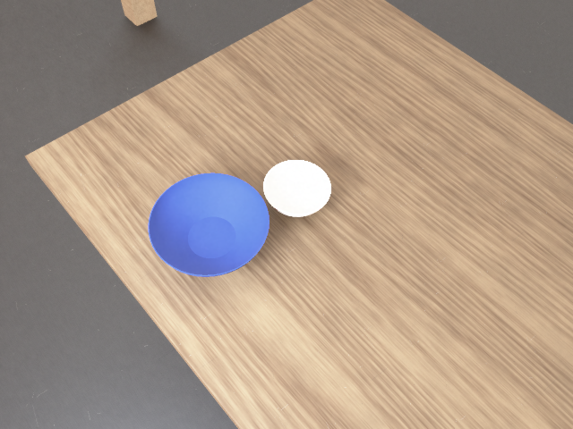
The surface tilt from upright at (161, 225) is 45°.
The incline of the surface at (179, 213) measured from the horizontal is 37°.
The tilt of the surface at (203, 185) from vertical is 40°.
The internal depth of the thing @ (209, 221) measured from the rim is 44 millimetres.
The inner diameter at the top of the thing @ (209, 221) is 163 millimetres.
